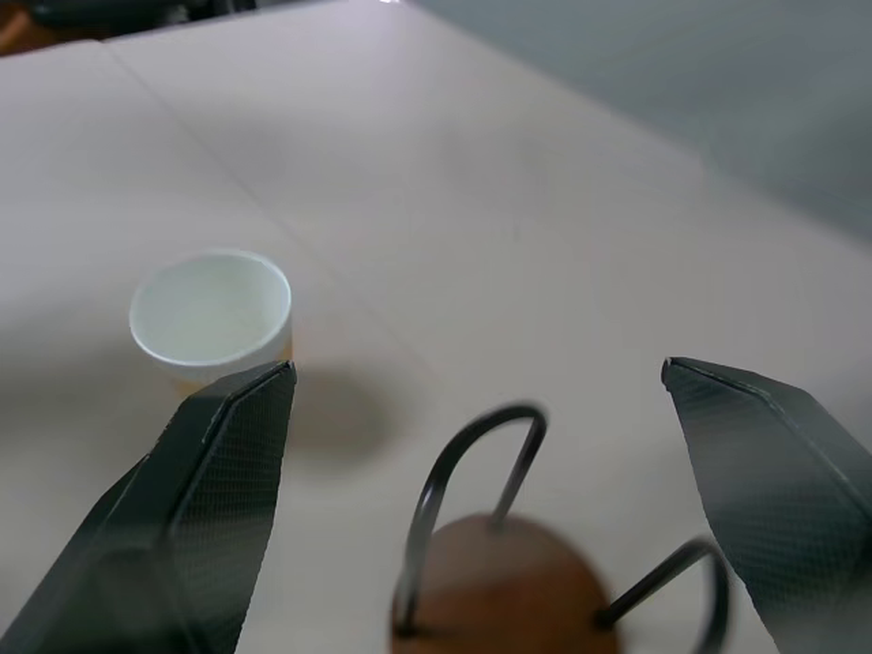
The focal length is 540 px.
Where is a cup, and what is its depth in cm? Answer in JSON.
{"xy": [210, 316], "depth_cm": 26.3}
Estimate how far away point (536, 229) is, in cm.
42.7
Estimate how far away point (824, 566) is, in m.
0.064
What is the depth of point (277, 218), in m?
0.416
